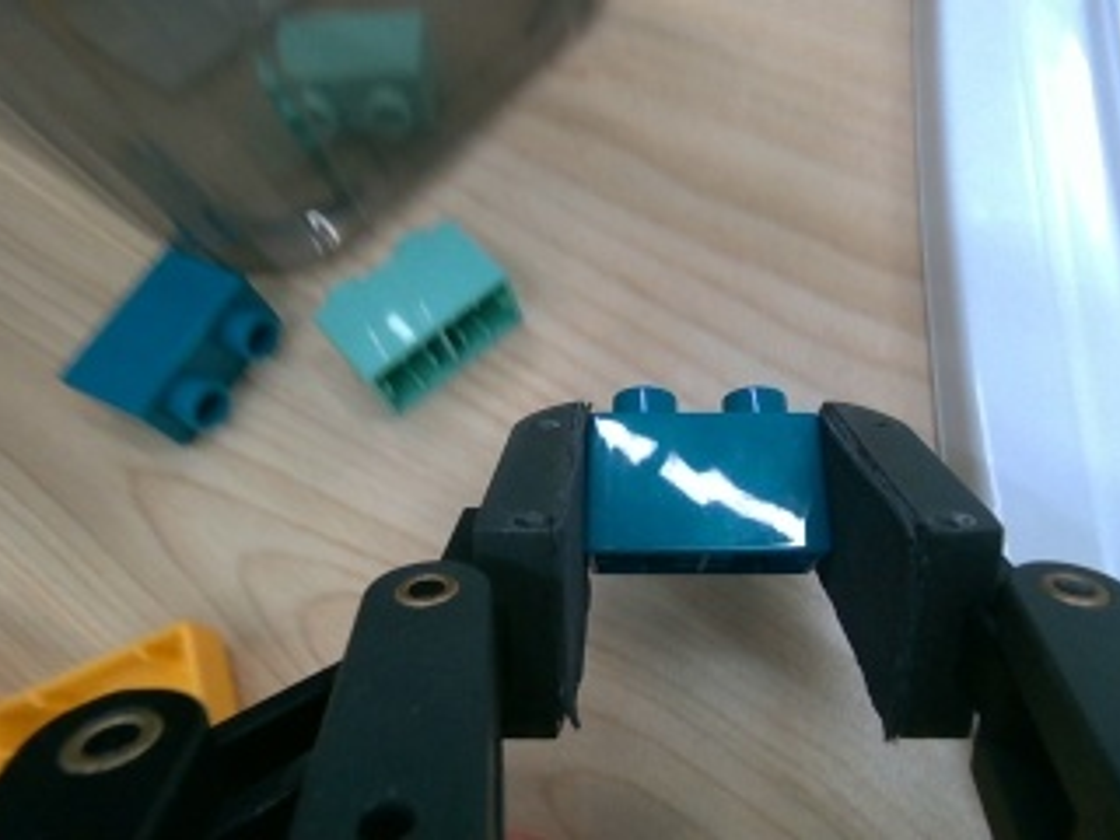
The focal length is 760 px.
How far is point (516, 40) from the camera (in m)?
0.17
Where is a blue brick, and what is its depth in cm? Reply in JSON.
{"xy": [162, 362], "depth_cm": 13.5}
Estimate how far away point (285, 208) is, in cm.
13.9
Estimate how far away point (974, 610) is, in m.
0.07
